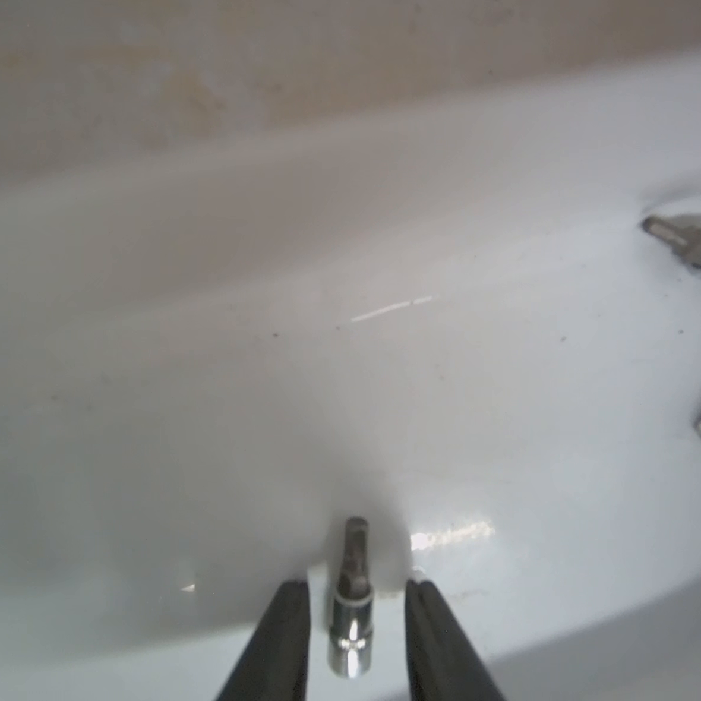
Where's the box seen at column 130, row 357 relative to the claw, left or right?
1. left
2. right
1.
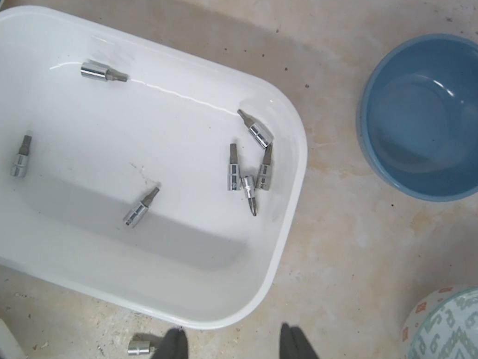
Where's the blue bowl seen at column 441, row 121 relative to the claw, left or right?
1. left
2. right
2.
